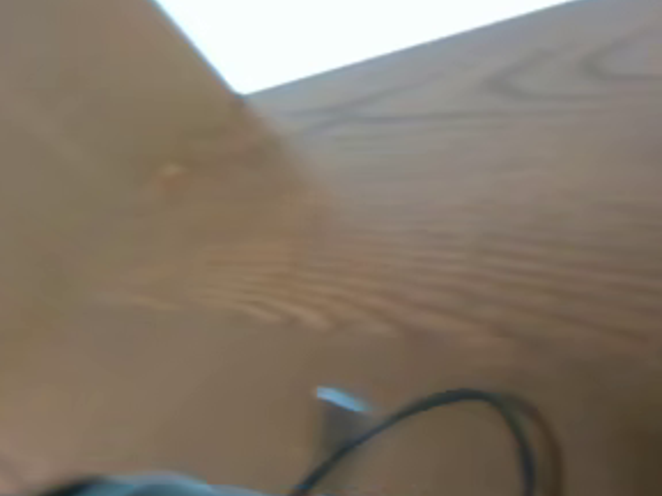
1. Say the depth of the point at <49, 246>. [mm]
It's about 919mm away.
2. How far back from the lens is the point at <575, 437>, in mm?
Close to 318mm.
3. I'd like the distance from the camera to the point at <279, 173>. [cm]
76.7cm from the camera.
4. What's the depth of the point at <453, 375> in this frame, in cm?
That's 40.0cm.
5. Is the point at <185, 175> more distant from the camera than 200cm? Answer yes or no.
no
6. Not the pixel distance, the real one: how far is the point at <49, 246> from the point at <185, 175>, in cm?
Looks like 18.0cm.
